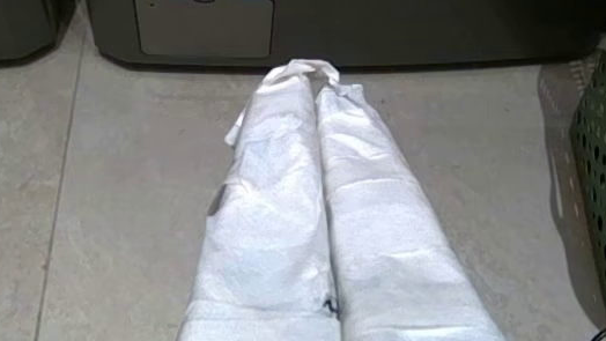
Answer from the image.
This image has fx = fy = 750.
Out of the spot at pixel (x=523, y=65) and the spot at pixel (x=150, y=169), the one further from the camera is the spot at pixel (x=523, y=65).
The camera depth at the spot at pixel (x=473, y=10) is 35.4 inches.
The photo places the spot at pixel (x=177, y=243) at a depth of 32.7 inches.
